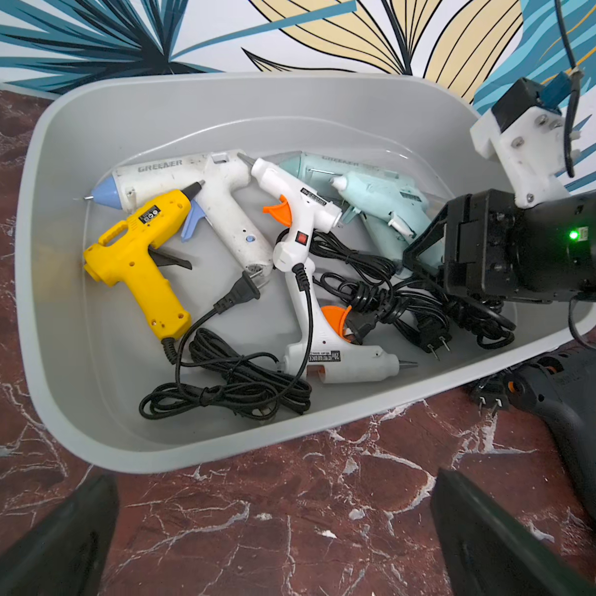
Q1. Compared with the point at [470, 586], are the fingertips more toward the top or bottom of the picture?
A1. The fingertips are nearer the top of the picture than the point at [470, 586].

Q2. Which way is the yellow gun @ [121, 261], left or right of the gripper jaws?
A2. I'd say left.

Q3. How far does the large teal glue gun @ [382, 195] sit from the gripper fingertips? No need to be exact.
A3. The fingertips are 13 inches from the large teal glue gun @ [382, 195].

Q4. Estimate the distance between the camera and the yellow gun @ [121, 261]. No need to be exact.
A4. The depth is 11 inches.

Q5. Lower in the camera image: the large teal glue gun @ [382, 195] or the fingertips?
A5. The fingertips are lower in the camera image.

